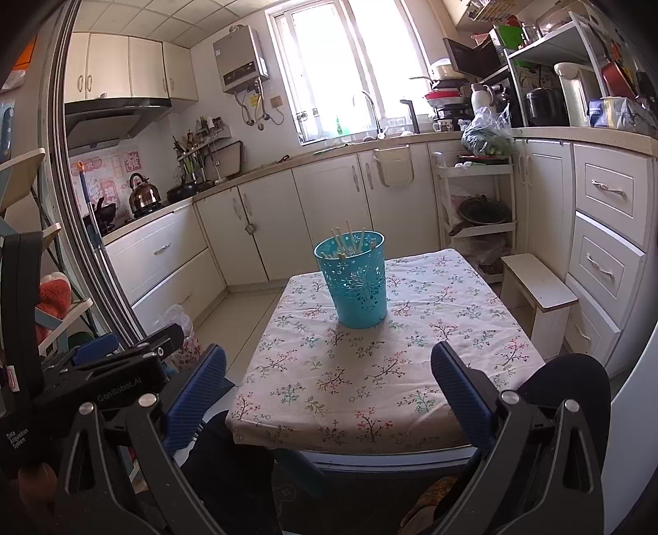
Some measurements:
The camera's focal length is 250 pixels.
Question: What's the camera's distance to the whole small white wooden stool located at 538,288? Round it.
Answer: Approx. 63 centimeters.

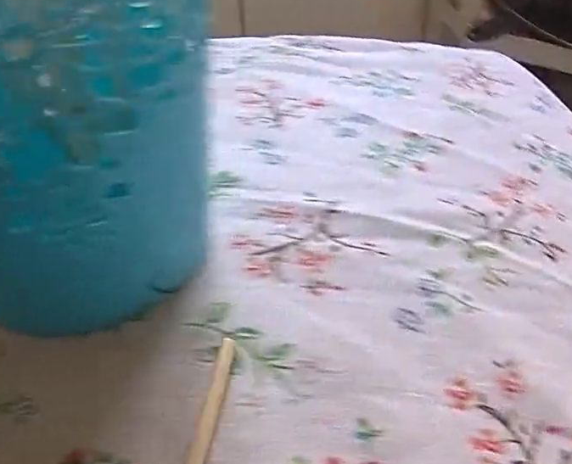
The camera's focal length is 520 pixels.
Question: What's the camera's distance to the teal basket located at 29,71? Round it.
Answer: Approx. 10 centimeters.

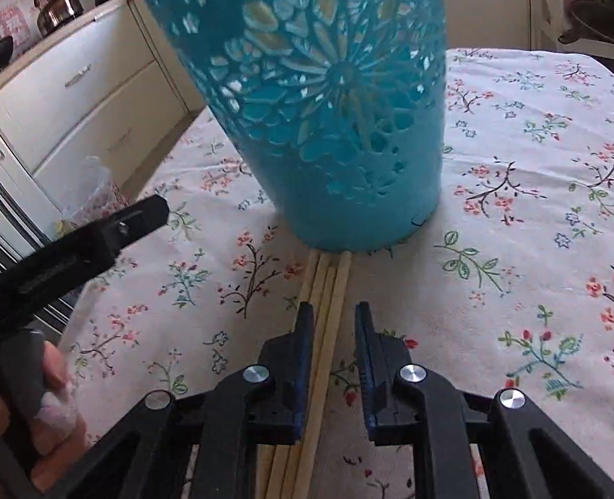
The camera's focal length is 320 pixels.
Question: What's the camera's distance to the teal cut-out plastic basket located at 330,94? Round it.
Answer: Approx. 9 centimeters.

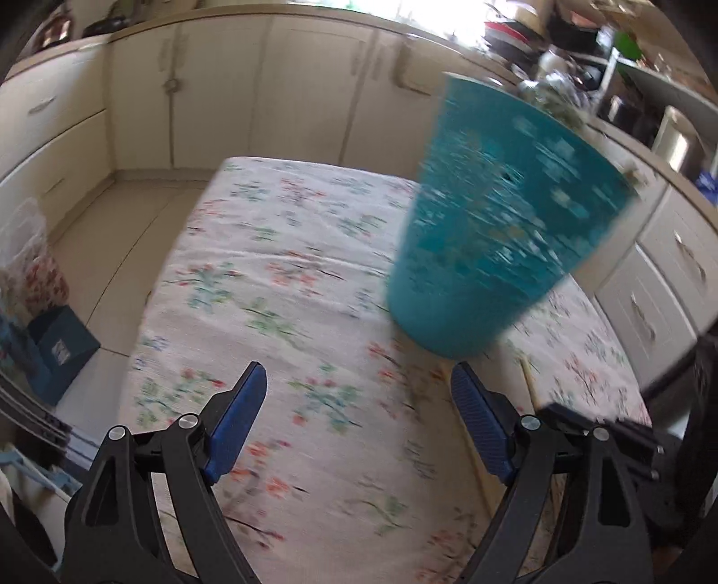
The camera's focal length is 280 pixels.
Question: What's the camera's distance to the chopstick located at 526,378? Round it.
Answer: Approx. 18 centimeters.

